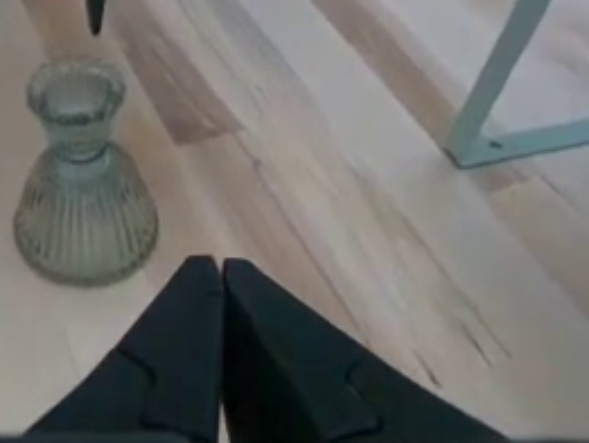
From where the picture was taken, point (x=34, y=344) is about 300 mm away.
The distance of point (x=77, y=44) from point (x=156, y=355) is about 384 mm.
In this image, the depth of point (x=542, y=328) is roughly 351 mm.
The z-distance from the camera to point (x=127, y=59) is 417 mm.
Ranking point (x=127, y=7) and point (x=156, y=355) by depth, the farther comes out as point (x=127, y=7).
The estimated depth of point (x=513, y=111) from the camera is 437 mm.
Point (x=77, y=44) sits 419 mm from the camera.
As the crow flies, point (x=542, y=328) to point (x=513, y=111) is 138 mm.
